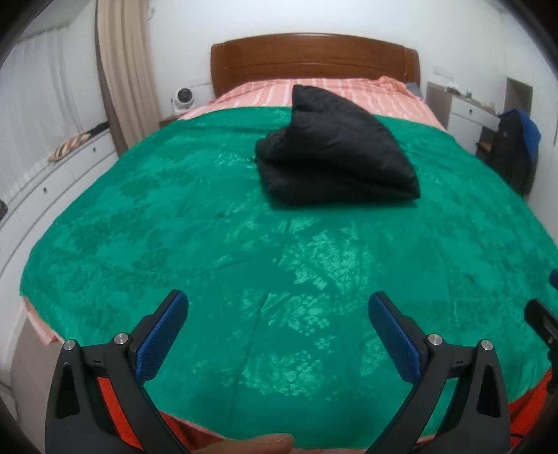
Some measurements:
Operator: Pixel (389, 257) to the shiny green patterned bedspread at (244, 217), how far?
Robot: 9.0 in.
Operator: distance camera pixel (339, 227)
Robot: 12.5 in.
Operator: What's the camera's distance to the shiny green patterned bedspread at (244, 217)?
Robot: 13.6 in.
